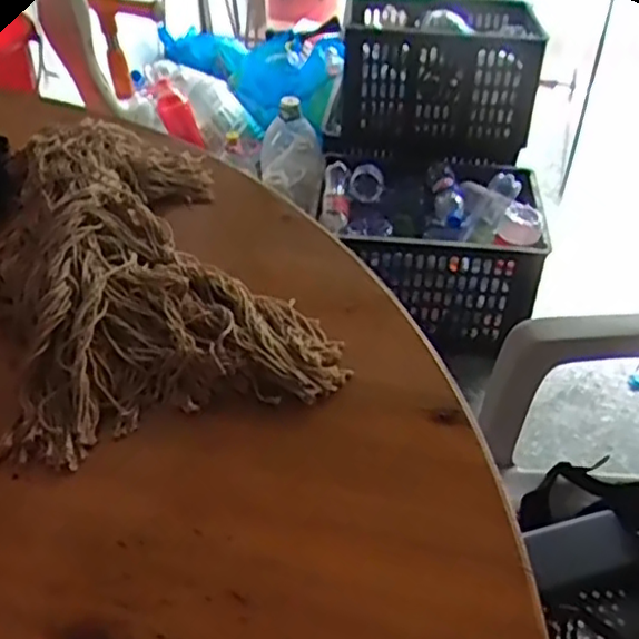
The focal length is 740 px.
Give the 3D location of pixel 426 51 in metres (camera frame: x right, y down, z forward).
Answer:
(0.219, -0.542, 1.507)

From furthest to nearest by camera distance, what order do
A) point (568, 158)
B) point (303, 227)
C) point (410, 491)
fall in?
point (568, 158) > point (303, 227) > point (410, 491)

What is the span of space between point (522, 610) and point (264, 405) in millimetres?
199

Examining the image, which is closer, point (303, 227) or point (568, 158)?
point (303, 227)

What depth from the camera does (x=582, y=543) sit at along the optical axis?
801mm

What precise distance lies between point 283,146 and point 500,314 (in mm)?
604

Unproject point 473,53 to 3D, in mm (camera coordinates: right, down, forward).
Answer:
(305, -523, 1462)

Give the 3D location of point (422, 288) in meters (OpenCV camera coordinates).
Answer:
(0.212, -0.063, 1.514)

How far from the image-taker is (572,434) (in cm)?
145.7

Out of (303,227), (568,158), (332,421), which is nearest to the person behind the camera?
(332,421)

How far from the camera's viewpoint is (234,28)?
2466 mm

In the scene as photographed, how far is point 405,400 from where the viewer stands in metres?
0.49

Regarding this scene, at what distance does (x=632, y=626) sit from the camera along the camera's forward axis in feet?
2.46

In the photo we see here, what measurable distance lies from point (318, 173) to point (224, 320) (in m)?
1.26

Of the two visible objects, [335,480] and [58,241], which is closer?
[335,480]

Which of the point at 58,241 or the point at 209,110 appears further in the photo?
the point at 209,110

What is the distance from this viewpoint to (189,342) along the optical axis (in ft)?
1.60

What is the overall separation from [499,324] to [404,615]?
121.6 cm

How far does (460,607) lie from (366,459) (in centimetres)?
10.8

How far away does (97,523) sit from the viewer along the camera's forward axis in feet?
1.34

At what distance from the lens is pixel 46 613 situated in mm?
369

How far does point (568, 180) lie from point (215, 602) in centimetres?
191.8

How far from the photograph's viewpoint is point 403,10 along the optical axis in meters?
1.66
